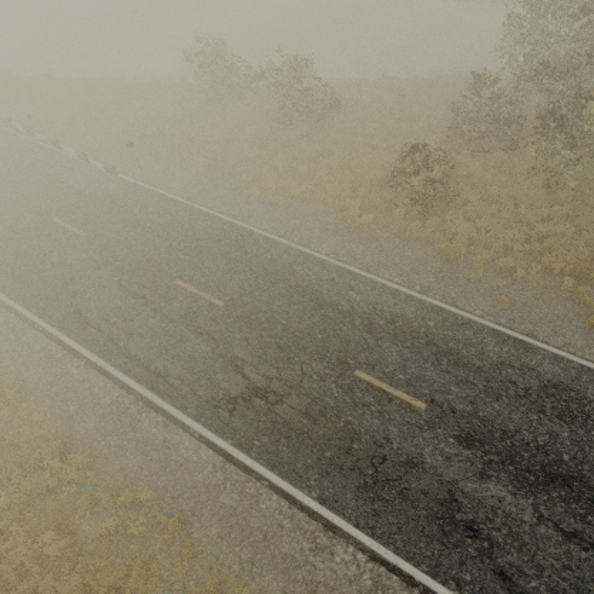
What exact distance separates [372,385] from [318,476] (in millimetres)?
2900

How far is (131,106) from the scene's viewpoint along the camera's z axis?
27.8 m

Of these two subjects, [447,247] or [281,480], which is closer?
[281,480]

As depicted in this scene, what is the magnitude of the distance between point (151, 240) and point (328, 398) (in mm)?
10083

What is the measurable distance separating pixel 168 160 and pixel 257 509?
17600 mm

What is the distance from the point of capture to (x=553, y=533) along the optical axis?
28.7ft

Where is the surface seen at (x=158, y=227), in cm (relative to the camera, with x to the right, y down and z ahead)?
(-522, -257, 1904)

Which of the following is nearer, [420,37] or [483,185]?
[483,185]

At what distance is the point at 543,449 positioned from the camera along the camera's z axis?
33.0 ft

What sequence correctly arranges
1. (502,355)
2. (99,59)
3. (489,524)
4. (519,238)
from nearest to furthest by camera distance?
(489,524)
(502,355)
(519,238)
(99,59)

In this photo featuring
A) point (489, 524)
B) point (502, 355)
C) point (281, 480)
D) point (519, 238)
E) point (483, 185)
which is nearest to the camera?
point (489, 524)

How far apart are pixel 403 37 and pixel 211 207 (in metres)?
20.3

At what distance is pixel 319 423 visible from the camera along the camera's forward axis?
11697 millimetres

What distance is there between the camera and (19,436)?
13.3 meters

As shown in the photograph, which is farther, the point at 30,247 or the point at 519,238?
the point at 30,247

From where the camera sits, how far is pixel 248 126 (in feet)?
78.6

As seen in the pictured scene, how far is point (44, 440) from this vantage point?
13.2 metres

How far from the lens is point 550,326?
42.2 feet

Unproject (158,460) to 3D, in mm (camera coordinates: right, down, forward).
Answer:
(-3560, 4350, 12075)

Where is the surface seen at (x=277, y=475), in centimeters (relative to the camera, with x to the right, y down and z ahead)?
(-46, 444, 1100)

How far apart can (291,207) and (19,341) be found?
418 inches

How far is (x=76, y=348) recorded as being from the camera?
15255 mm
